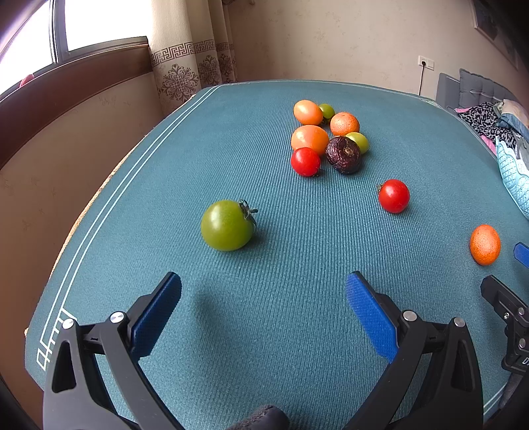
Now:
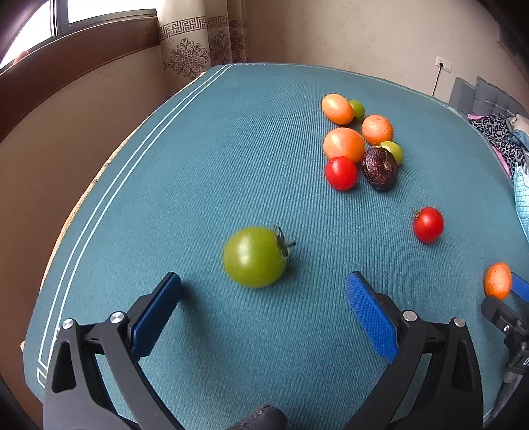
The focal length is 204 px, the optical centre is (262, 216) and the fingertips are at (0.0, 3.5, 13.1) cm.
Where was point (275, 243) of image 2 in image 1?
[239, 209]
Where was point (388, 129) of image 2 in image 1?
[353, 123]
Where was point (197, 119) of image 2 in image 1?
[187, 135]
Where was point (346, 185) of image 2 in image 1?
[310, 171]
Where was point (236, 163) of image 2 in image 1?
[218, 165]
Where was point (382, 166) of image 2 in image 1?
[342, 151]
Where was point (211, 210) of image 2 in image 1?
[196, 201]
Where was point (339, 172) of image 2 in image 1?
[302, 160]
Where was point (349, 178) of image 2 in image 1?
[312, 164]
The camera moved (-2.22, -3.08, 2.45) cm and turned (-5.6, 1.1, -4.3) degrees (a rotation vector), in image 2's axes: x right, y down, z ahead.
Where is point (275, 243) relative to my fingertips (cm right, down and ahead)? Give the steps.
In image 1: (239, 209)
Lens distortion: small
Corrected for the turn = (239, 209) rotated by (5.6, -1.1, 4.3) degrees = (236, 187)
Parallax in y = 187 - 243 = -56 px
Pixels from centre = 187 - 216 = -29 px
Depth = (focal length · move down - pixels from centre · move ahead) / parallax = (204 · (-3.08) - (-29) · 2.45) / (-56) = (-628.32 - (-71.05)) / (-56) = -557.27 / (-56) = 10.0 cm
Right of the camera = (x - centre x) · depth / focal length = (275 - 262) · 10.0 / 204 = 0.6 cm
Down from the camera = (y - centre y) · depth / focal length = (243 - 216) · 10.0 / 204 = 1.3 cm
From the fingertips = (right, down, depth) - fingertips = (0.6, 1.3, 10.0) - (0.0, 3.5, 13.1) = (0.6, -2.2, -3.1) cm
Between the fingers? no
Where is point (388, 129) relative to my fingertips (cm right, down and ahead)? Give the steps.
In image 1: (353, 123)
Lens distortion: too large to triangulate
Estimated depth ≈ 17.4 cm
Right of the camera ≈ 13.7 cm
Down from the camera ≈ -9.4 cm
From the fingertips = (right, down, depth) - fingertips = (13.7, -9.4, 17.4) - (0.0, 3.5, 13.1) = (13.7, -12.9, 4.3) cm
Between the fingers? no
